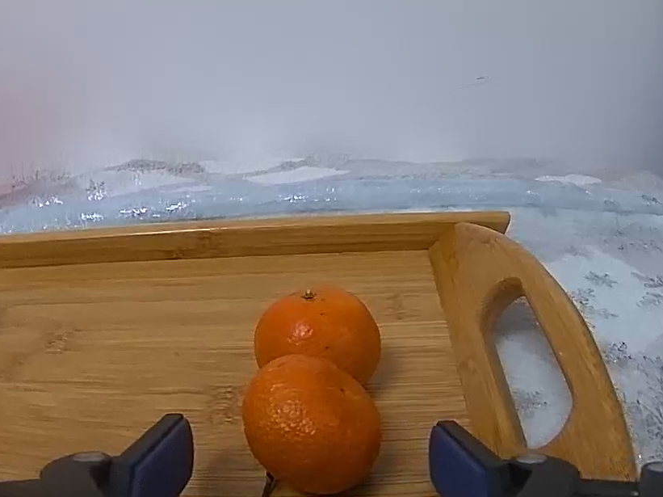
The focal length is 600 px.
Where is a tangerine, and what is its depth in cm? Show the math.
Position in the image: (312, 424)
Edges: (245, 395), (377, 453)
Size in the image = √((377 − 245)² + (453 − 395)²) = 144 px
Actual size ≈ 4.0 cm
Distance = focal length × actual size ÷ size in the image = 600 × 4.0 ÷ 144 = 16.7 cm
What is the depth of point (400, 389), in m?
0.210
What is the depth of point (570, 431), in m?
0.149
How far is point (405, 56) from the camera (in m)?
0.576
